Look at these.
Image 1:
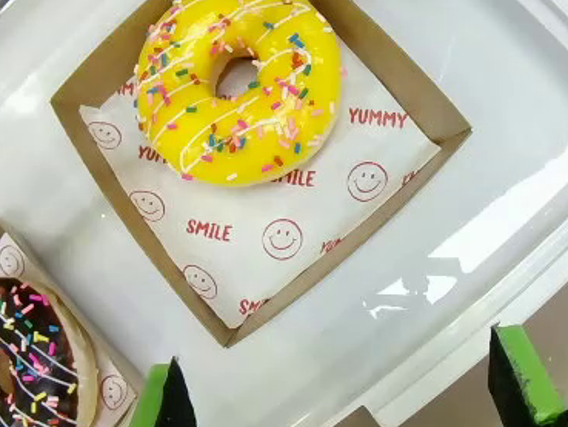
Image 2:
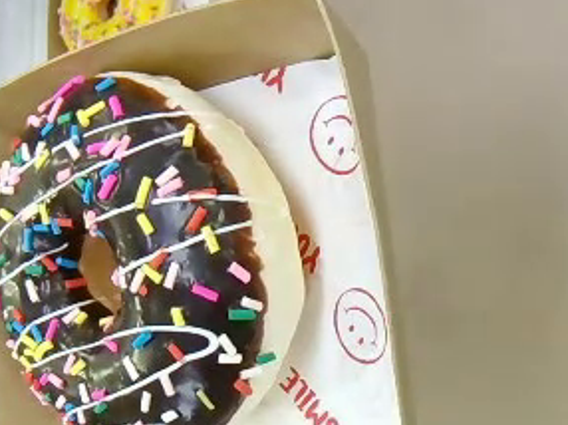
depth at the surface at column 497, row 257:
44.3 centimeters
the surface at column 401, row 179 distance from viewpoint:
46.4 centimeters
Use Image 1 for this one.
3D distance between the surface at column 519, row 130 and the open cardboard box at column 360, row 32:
8.1 centimeters
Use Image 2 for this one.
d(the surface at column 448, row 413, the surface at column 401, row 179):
16.3 centimeters
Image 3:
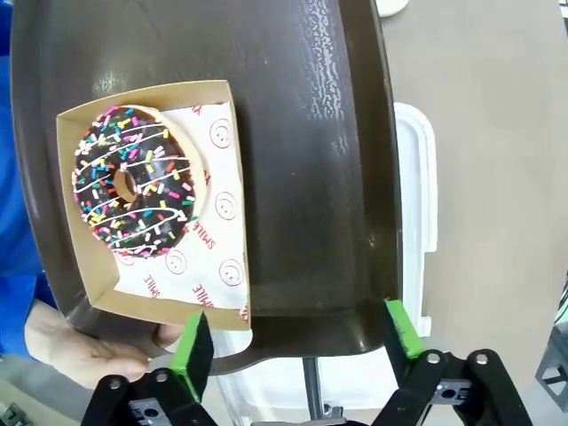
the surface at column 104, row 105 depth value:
16.7 centimeters
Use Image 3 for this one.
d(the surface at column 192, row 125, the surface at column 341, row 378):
44.9 centimeters
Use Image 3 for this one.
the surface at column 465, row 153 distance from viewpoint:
35.0 centimeters
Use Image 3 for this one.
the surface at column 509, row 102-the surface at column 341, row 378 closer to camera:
the surface at column 509, row 102
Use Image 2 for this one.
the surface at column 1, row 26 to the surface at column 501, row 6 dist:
41.5 centimeters
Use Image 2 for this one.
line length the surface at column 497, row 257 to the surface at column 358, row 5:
18.9 centimeters
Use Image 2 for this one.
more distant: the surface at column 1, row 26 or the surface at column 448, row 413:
the surface at column 1, row 26
